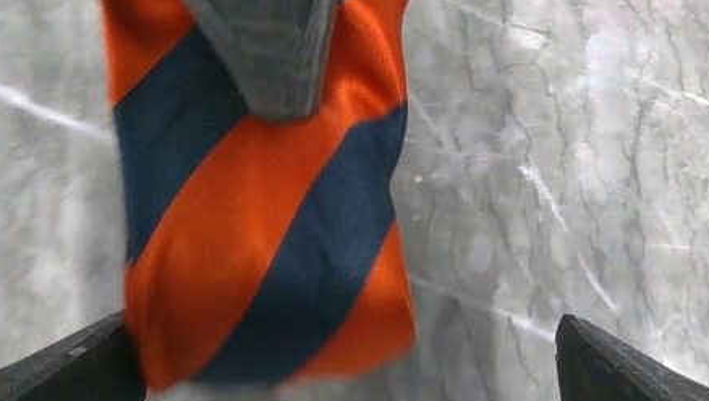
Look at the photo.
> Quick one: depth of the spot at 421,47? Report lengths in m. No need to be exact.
The depth is 0.19 metres.
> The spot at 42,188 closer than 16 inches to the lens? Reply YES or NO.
YES
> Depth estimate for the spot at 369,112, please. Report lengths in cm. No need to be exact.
It's about 14 centimetres away.
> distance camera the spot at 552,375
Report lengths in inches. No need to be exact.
The spot at 552,375 sits about 7 inches away.
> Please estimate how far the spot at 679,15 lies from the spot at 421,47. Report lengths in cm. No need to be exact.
I get 7 centimetres.
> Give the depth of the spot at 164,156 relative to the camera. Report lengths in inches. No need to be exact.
I'd estimate 5 inches.
